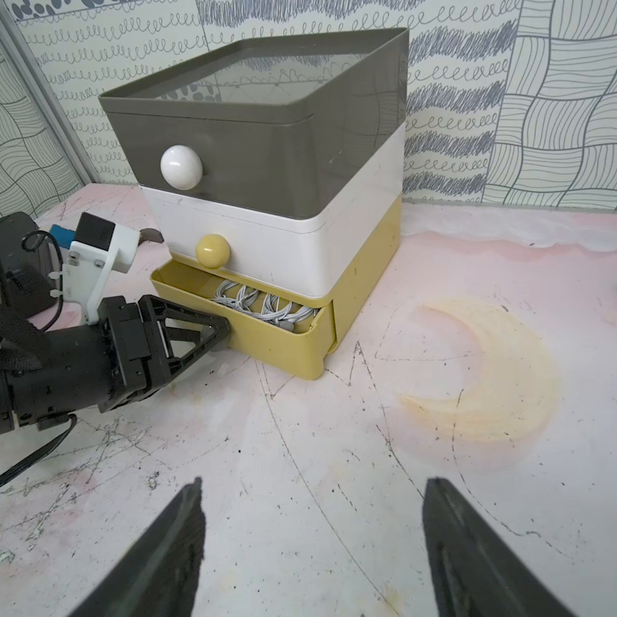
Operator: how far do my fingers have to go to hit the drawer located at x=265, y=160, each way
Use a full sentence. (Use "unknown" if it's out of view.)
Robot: The displacement from the fingertips to the drawer located at x=265, y=160 in the end-effector frame is 3.2 centimeters left, 6.4 centimeters up and 17.4 centimeters forward.
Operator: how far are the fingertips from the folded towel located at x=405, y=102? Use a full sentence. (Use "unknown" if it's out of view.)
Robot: unknown
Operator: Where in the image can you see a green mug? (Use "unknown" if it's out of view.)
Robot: unknown
